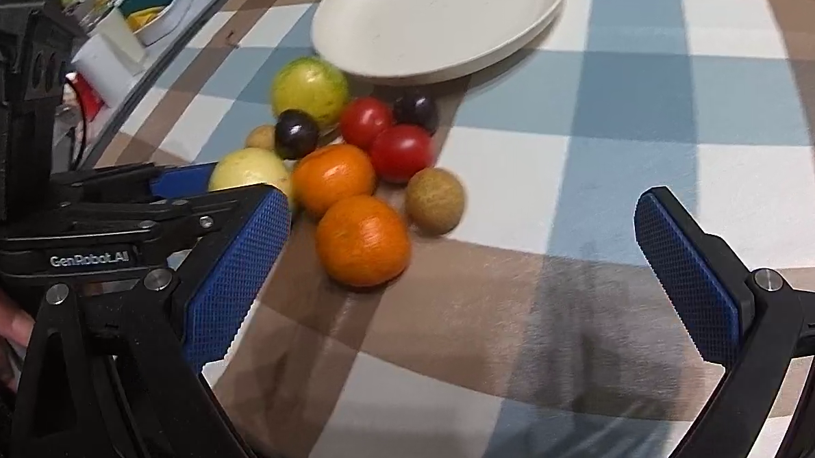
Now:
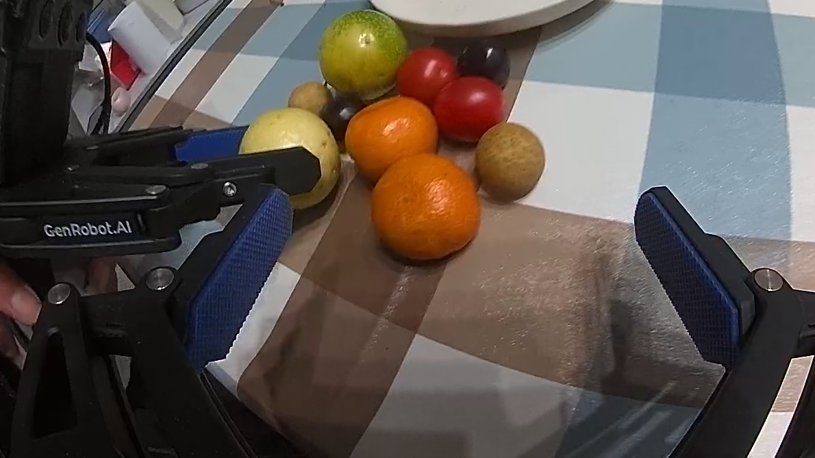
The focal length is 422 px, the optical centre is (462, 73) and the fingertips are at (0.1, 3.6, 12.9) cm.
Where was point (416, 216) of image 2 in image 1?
[352, 249]
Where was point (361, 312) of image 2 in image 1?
[311, 333]
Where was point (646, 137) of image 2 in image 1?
[561, 177]
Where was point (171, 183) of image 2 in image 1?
[157, 218]
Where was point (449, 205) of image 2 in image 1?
[381, 240]
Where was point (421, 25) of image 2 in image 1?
[361, 75]
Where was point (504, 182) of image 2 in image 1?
[429, 220]
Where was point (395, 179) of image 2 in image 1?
[333, 218]
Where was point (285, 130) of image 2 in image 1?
[248, 168]
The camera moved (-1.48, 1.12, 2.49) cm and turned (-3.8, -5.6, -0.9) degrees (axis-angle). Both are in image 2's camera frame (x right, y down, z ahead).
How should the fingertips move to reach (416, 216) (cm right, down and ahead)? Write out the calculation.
In image 1: (352, 249)
Lens distortion: too large to triangulate
Depth ≈ 15.7 cm
Right of the camera ≈ -1.8 cm
Down from the camera ≈ 5.6 cm
Offset = (right, down, depth) - fingertips = (-1.8, 5.6, 15.7) - (0.1, 3.6, 12.9) = (-1.9, 2.0, 2.8) cm
Between the fingers? no
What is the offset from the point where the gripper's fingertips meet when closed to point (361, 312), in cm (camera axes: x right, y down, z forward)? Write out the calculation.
In image 1: (311, 333)
Lens distortion: too large to triangulate
Depth ≈ 16.4 cm
Right of the camera ≈ -4.5 cm
Down from the camera ≈ 10.8 cm
Offset = (right, down, depth) - fingertips = (-4.5, 10.8, 16.4) - (0.1, 3.6, 12.9) = (-4.6, 7.2, 3.5) cm
Between the fingers? no
